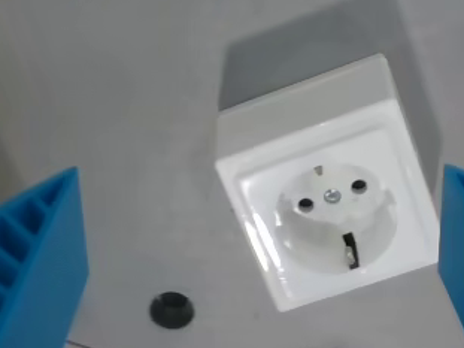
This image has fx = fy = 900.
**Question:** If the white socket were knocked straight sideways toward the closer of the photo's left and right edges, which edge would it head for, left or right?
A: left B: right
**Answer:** B

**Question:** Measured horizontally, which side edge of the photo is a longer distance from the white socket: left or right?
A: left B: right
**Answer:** A

